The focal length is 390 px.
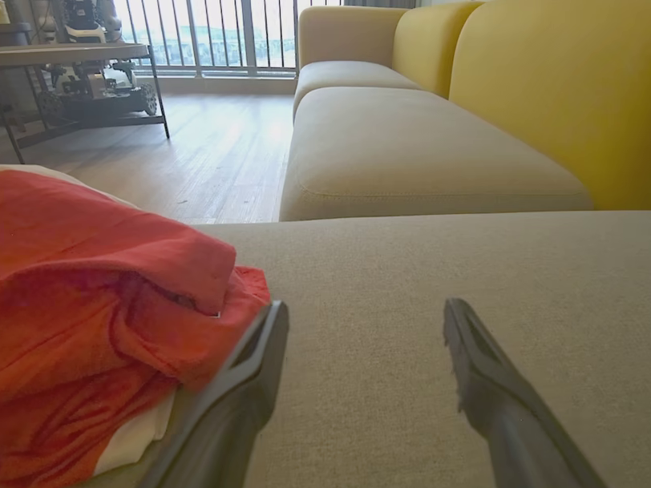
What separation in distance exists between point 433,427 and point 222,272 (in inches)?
6.24

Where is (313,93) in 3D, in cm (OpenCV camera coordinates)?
(-4.4, -54.5, 144.0)

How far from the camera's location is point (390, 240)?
40.4 cm

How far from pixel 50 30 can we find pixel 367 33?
1754mm

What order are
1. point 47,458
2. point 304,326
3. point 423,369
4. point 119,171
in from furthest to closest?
point 119,171, point 304,326, point 423,369, point 47,458

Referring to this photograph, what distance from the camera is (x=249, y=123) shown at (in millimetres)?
2444

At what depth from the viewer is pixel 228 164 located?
1.780 meters

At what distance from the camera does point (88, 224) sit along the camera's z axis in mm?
250

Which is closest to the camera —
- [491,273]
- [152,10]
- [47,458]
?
[47,458]

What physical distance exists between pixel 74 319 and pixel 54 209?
87mm

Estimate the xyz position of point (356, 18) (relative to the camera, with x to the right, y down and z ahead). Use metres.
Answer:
(0.188, -1.376, 2.400)

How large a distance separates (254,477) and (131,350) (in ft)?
0.293

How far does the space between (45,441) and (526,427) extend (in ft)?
0.740

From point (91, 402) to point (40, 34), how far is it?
2738 millimetres

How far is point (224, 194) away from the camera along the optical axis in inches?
58.66

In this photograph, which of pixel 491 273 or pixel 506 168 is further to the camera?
pixel 506 168

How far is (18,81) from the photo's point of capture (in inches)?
88.42

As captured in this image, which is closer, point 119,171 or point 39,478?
point 39,478

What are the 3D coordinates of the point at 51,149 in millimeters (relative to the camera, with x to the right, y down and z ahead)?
(-1301, -451, 1968)

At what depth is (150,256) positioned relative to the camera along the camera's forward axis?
0.733 ft

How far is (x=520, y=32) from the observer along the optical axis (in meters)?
0.984

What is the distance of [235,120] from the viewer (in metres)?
2.514

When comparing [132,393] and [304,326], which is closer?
[132,393]
